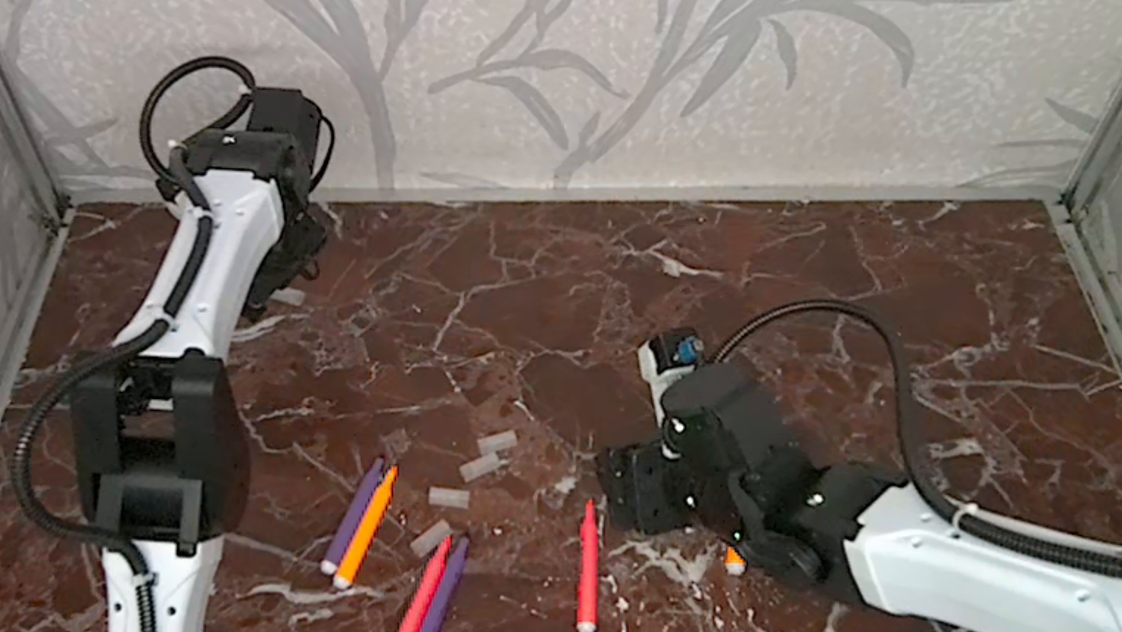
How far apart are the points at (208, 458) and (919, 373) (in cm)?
72.6
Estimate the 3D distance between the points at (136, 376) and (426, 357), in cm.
44.9
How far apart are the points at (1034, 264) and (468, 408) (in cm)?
63.9
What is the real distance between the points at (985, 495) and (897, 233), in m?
0.33
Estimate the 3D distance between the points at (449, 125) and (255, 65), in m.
0.22
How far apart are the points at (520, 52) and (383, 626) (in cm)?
58.7
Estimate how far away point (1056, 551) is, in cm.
53.7
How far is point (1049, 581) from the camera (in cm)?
52.6
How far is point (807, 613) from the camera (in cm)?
92.4
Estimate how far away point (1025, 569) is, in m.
0.54
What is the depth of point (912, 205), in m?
1.24
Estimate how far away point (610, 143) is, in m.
1.23
